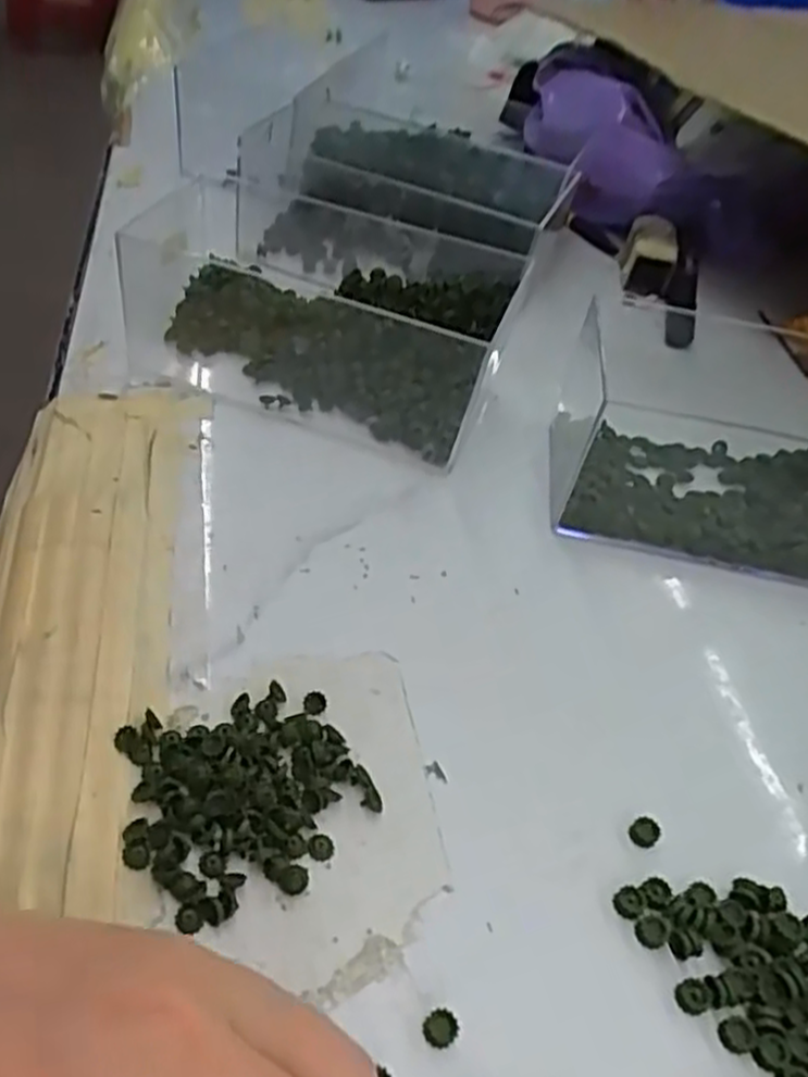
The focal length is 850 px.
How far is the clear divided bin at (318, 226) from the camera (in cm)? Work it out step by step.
Edges: (460, 49), (291, 418)
Real span ≈ 23.3 cm
Apparent span = √((460 - 291)² + (418 - 49)²) = 406 px
Depth = focal length × real span / apparent span = 850 × 23.3 / 406 = 48.8 cm
